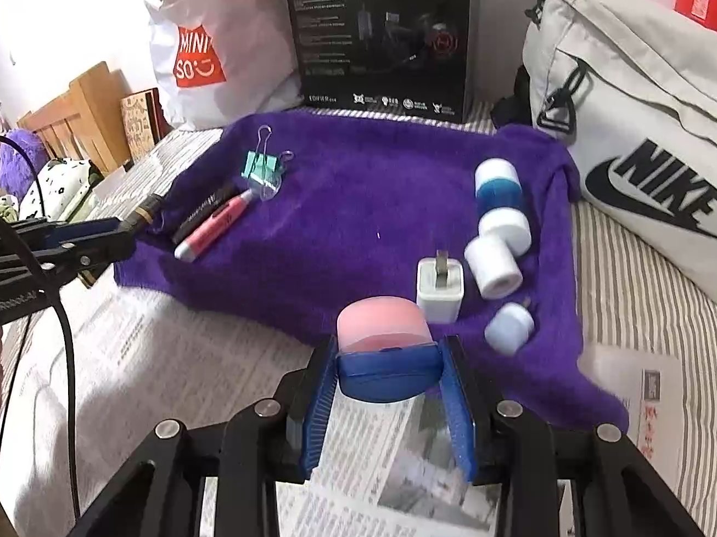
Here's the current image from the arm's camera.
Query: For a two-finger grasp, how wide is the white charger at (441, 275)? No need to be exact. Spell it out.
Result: three centimetres
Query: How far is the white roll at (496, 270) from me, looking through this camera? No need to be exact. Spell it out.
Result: nineteen centimetres
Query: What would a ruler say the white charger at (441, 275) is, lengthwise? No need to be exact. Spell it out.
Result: four centimetres
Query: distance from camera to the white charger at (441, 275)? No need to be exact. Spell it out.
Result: eighteen centimetres
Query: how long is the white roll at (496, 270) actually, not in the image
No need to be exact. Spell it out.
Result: four centimetres
